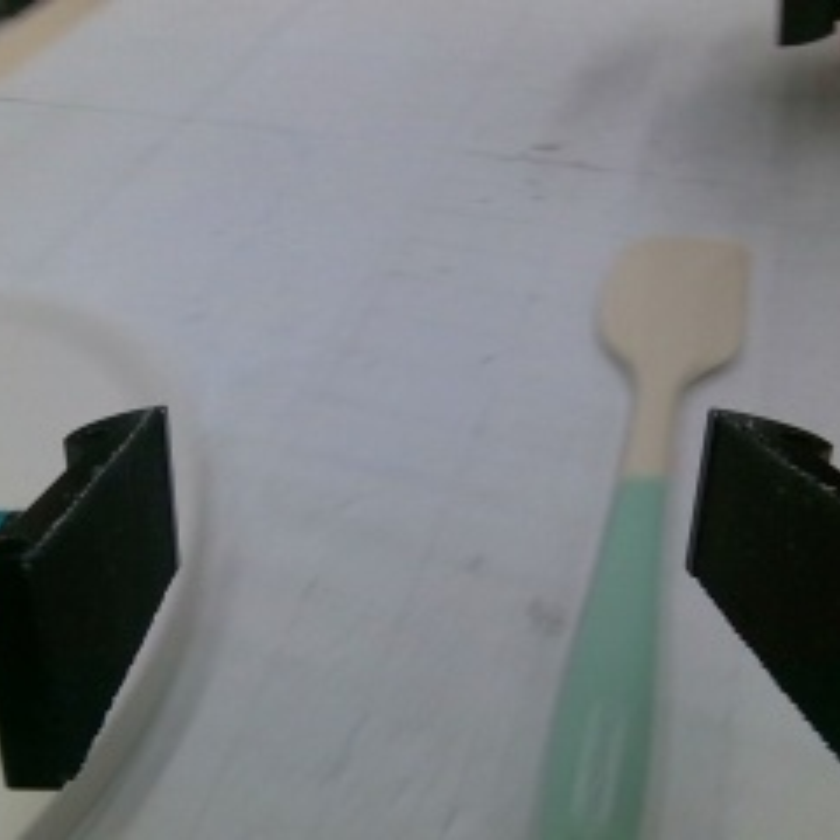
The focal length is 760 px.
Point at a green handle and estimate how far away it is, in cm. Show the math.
Location: (593, 778)
Endpoints: (571, 653), (654, 665)
Apparent size = sqrt((654 - 571)**2 + (665 - 653)**2) = 84 px
True size ~ 1.7 cm
Depth = focal length * true size / apparent size = 760 * 1.7 / 84 = 15.4 cm
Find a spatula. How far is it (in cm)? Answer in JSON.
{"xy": [673, 323], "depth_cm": 22.9}
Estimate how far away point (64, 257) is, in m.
0.28
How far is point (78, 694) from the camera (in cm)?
7.6
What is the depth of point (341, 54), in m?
0.38
